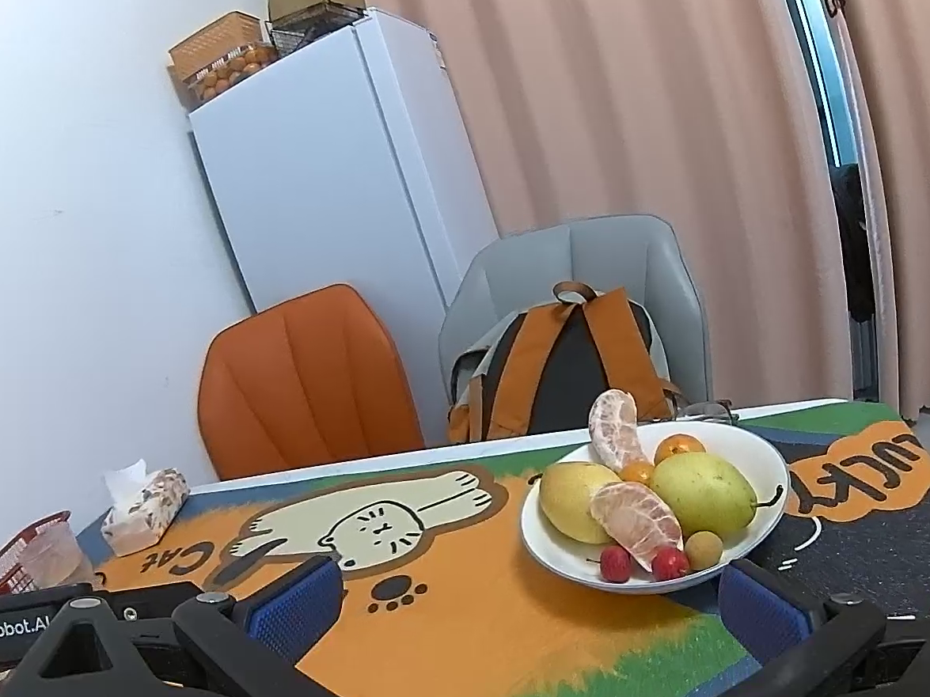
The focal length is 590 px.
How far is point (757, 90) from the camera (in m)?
1.299
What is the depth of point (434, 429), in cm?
133.2
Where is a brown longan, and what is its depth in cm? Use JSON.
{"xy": [700, 543], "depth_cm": 38.4}
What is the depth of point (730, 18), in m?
1.223
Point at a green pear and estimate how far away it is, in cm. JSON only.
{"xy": [704, 495], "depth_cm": 39.1}
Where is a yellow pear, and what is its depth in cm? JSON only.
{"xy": [571, 498], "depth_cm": 43.5}
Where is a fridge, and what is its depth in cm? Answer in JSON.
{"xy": [343, 198], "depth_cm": 118.2}
